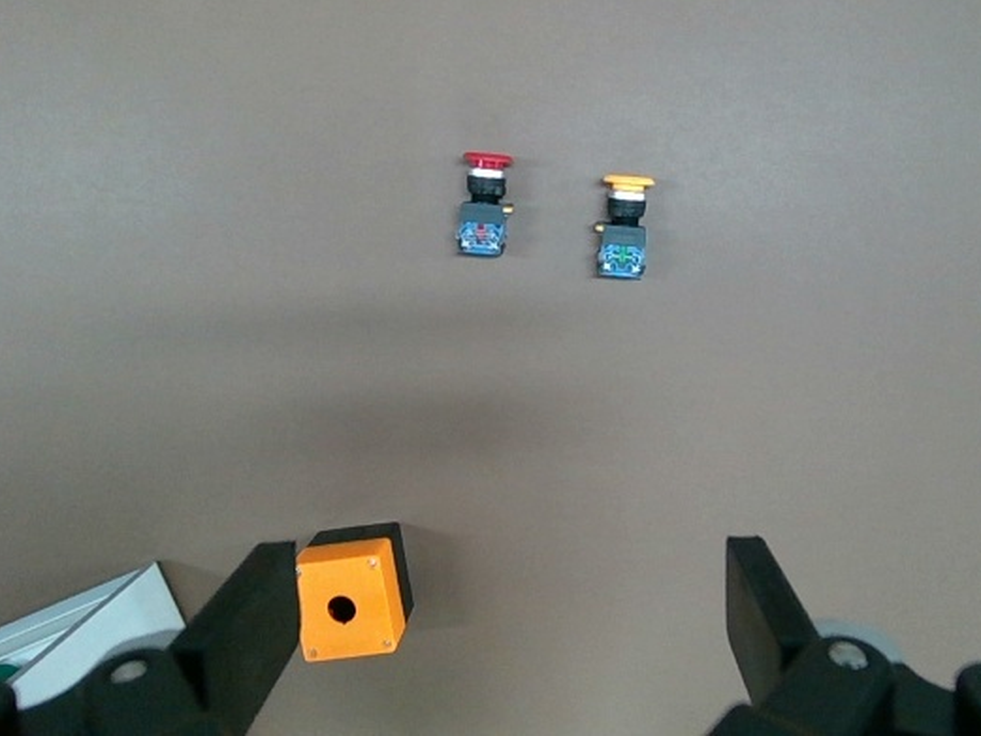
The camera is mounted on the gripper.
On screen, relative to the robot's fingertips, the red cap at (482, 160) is higher.
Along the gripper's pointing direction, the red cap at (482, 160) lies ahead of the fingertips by 39.7 cm.
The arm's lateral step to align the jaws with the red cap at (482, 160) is 4.3 cm left.
